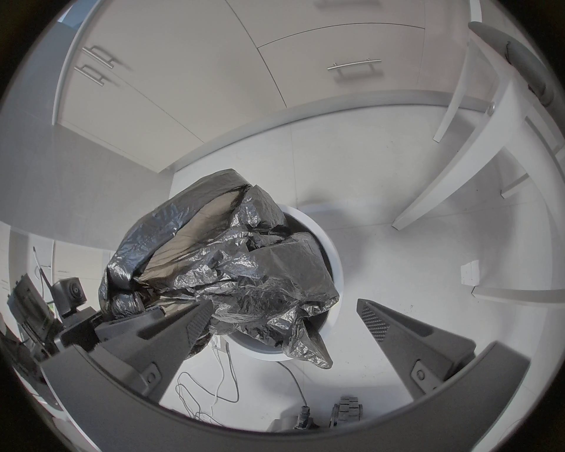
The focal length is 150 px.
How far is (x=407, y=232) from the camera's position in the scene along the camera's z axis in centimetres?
34.1

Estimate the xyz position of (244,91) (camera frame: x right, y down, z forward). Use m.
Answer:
(-0.119, -0.417, 0.370)

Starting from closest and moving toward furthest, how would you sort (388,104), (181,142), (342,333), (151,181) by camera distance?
(342,333) → (388,104) → (181,142) → (151,181)

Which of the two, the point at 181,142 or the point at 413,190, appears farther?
the point at 181,142

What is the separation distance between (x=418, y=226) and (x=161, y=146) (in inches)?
39.77

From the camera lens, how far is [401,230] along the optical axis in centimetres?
34.9

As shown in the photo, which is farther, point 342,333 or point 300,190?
point 300,190

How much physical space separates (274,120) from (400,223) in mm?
583

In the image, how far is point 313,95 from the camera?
39.1cm

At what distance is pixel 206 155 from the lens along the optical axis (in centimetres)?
72.9

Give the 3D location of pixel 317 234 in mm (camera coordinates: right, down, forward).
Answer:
(44, 11, 188)

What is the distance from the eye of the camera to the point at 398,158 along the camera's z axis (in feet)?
1.256

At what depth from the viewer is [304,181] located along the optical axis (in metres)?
0.485

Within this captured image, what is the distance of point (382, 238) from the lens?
14.37 inches

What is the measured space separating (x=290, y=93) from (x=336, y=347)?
2.516 ft

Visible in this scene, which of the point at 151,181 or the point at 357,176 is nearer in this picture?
the point at 357,176

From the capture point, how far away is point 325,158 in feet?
1.558

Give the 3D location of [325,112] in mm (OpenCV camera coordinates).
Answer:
(172, -453, 512)

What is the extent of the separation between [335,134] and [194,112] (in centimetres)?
50.8

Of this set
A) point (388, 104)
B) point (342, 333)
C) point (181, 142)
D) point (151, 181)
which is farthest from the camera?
point (151, 181)

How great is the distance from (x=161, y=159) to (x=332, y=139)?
2.645ft

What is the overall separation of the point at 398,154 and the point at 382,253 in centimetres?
32.0

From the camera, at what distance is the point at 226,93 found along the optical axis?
366 millimetres
